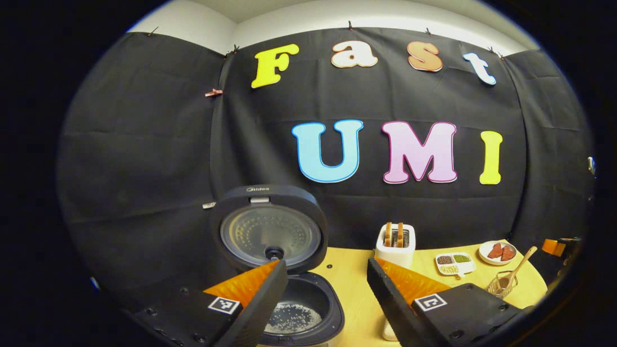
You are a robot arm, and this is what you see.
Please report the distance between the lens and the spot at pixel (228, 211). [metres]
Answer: 0.283 metres
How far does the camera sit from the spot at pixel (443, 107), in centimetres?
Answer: 53.4 centimetres
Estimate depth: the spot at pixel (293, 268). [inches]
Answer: 13.0 inches
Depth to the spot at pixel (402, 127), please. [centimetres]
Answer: 60.8 centimetres
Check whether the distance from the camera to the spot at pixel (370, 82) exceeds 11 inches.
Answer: yes
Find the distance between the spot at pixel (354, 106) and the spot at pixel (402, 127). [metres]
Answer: 0.223 metres
